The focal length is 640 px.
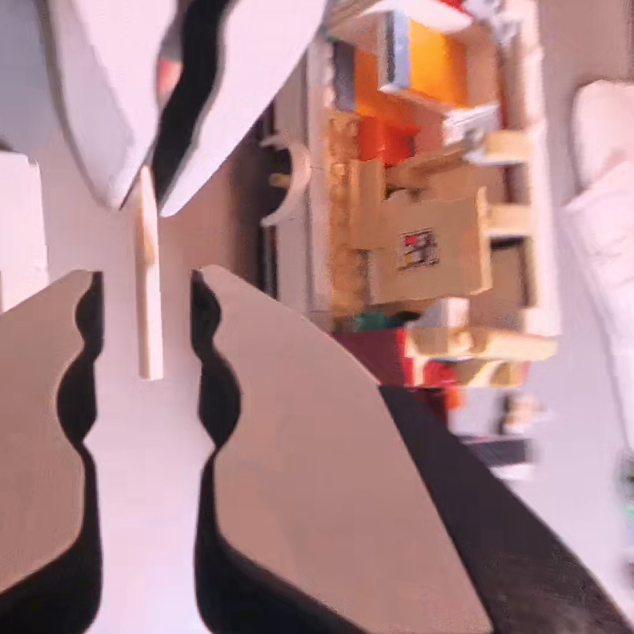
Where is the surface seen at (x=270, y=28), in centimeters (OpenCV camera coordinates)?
(-1.1, -6.2, 13.9)

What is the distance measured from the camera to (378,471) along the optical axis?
0.279 feet

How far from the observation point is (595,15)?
45.7 centimetres

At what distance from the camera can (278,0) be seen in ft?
0.454

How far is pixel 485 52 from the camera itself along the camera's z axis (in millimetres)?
245

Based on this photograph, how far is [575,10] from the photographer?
439 mm

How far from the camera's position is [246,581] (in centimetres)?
6.9

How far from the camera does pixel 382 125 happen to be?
24.5cm

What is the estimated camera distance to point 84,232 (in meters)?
0.184

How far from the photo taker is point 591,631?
7.2 centimetres
